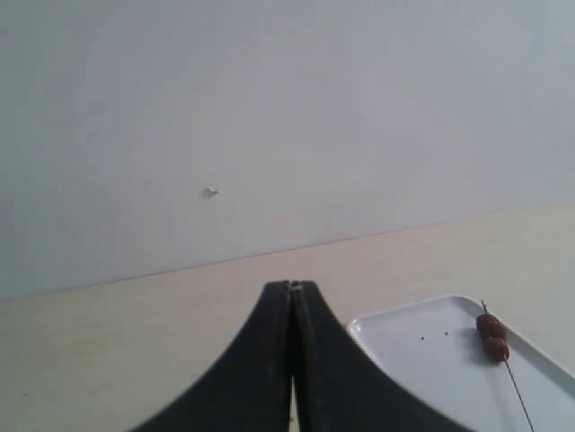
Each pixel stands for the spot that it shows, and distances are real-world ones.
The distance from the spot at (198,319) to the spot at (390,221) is 0.393 m.
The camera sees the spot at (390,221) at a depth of 0.797 m.
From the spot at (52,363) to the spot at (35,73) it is 0.336 m.
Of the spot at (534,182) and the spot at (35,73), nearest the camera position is the spot at (35,73).
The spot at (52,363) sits 0.502 m from the camera.
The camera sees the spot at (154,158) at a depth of 0.614 m.
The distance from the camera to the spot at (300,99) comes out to 0.653 m.
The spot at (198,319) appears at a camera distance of 0.572 m.
